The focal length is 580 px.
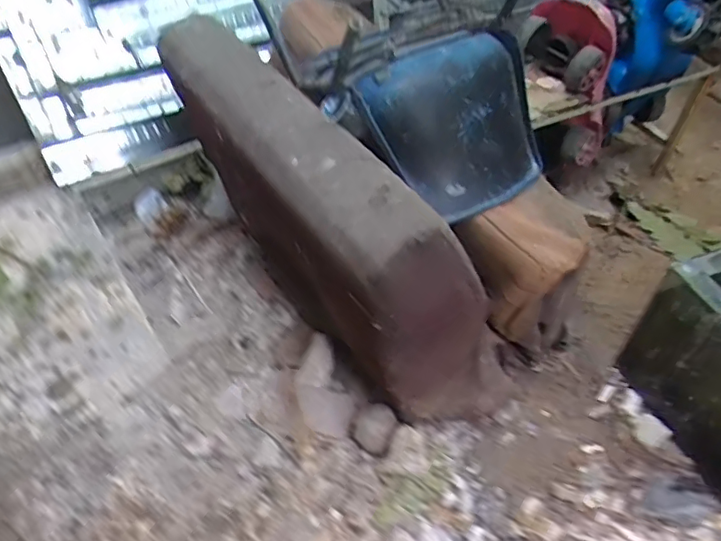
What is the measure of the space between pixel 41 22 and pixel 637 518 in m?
2.018

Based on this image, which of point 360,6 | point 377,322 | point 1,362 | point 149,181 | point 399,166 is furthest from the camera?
point 149,181

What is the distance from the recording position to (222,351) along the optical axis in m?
1.590

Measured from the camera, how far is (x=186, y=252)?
1805 millimetres

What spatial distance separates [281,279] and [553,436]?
84.2cm

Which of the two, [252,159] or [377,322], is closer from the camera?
[377,322]

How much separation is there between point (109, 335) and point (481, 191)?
106.3cm

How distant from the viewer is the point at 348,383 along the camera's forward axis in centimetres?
152.8

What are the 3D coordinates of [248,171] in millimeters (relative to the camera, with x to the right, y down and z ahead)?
(-239, -211, 1232)

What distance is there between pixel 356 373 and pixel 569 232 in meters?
0.633

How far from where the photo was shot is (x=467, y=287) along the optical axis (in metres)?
1.137

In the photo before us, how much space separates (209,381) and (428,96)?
92.7cm

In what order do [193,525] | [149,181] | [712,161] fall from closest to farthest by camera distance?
[193,525], [149,181], [712,161]

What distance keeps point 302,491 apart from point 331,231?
2.215 ft

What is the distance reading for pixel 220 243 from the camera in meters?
1.810

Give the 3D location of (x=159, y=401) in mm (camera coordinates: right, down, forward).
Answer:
(-520, 339, 1495)

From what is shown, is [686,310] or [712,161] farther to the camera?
[712,161]

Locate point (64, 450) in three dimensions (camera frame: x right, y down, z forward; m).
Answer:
(-0.713, 0.433, 1.389)

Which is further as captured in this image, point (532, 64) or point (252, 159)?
point (532, 64)

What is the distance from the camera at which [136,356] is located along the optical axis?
1.547 m

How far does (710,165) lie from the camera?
82.04 inches

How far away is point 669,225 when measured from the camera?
182.7 centimetres

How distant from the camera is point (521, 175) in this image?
49.36 inches
